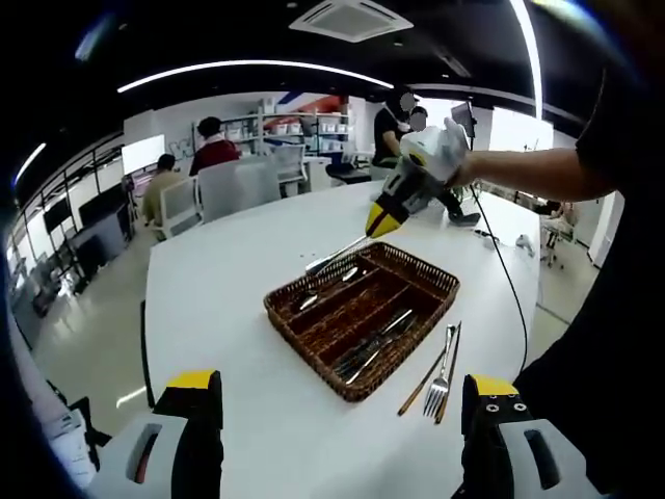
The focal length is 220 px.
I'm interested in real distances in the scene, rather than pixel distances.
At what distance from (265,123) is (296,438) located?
16.251ft

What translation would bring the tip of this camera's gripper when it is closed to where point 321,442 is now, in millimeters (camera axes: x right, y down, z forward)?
(-29, 187, 106)

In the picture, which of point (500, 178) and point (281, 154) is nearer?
point (500, 178)

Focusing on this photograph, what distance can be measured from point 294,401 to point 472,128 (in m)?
2.245

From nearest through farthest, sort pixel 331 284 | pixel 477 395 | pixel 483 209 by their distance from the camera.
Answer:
pixel 477 395 → pixel 331 284 → pixel 483 209

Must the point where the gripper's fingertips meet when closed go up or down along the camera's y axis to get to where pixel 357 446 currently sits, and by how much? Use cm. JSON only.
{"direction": "down", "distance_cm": 19.2}

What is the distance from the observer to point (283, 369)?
0.328m

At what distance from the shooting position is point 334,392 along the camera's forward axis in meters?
0.299

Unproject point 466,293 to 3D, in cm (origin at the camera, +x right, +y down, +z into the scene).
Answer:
(30.5, 6.2, 48.8)

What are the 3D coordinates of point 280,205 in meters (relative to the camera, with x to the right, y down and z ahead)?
(-0.316, -0.312, 1.010)

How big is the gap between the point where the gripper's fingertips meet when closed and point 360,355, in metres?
0.246

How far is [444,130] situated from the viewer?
0.205m

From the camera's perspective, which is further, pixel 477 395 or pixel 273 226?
pixel 273 226

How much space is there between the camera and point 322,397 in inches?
11.44

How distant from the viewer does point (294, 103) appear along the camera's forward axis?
3.789 metres

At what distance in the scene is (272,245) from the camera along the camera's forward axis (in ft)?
2.193

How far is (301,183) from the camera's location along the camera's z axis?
2887 millimetres

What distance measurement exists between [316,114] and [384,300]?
530.0 cm

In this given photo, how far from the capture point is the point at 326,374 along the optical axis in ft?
0.949

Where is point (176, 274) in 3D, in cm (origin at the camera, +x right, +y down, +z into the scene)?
(-52.2, 1.8, 53.3)

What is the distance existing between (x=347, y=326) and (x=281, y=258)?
0.312 meters

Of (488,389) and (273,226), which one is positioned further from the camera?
(273,226)

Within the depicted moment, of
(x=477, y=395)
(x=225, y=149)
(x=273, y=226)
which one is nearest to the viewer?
(x=477, y=395)

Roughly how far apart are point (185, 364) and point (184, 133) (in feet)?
15.525

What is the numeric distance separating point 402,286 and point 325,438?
33.1cm

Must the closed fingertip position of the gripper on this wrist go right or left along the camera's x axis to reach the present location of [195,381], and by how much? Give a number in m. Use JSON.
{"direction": "left", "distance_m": 0.070}

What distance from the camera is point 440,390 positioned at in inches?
11.32
